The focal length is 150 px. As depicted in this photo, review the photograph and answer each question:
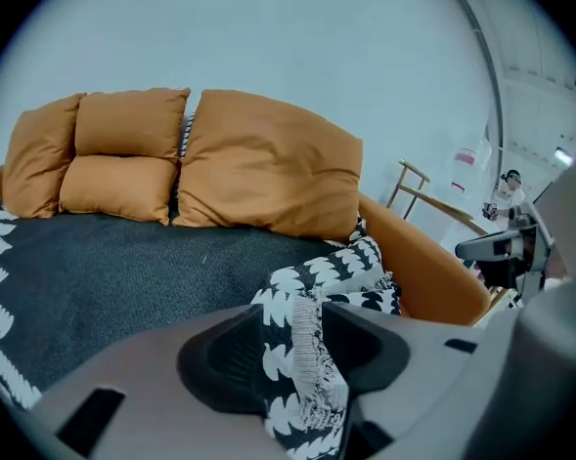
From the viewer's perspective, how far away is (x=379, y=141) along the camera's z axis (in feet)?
1.866

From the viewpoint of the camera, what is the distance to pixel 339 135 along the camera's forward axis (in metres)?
0.379

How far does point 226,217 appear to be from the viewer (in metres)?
0.309

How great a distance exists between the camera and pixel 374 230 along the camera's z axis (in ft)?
1.442

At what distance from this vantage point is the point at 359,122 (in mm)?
499

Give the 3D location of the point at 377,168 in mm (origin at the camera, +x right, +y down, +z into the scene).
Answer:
(458, -318, 654)

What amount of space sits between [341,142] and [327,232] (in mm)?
272

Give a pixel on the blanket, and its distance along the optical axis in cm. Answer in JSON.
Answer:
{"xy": [301, 365], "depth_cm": 12.2}

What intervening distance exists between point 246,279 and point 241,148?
0.897ft

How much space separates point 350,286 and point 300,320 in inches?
4.59

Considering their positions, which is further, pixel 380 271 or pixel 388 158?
pixel 388 158

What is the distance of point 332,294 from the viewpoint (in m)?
0.204

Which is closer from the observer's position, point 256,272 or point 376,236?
point 256,272

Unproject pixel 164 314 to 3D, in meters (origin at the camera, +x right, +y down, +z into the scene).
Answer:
(-0.153, 0.105, 0.137)

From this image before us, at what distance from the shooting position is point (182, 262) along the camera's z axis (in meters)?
0.208

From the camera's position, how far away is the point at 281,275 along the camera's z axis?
20.0cm

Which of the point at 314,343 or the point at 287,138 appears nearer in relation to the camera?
the point at 314,343

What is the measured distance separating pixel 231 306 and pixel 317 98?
2.088ft
